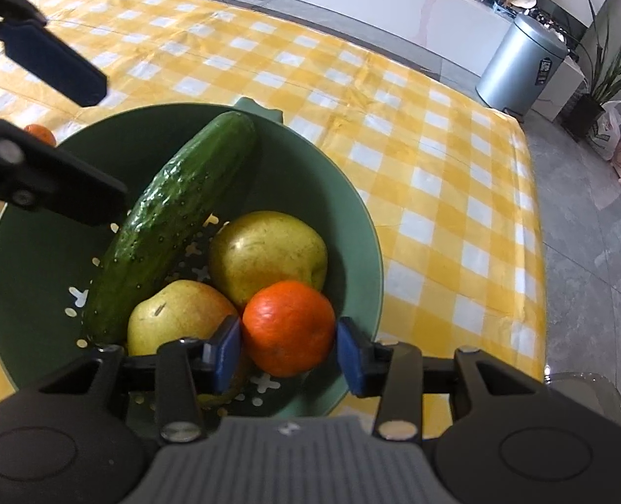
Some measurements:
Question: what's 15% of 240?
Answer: It's 36

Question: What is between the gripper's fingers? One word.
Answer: Orange

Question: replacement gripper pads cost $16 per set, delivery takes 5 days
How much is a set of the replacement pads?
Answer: A set of replacement pads costs $16.

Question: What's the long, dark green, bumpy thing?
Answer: It's a cucumber.

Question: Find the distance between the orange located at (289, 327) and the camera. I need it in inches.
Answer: The distance between the lens and the orange located at (289, 327) is 5.2 inches.

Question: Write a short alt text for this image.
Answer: A robot gripper reaches into a green colander of produce on a yellow checkered tablecloth.

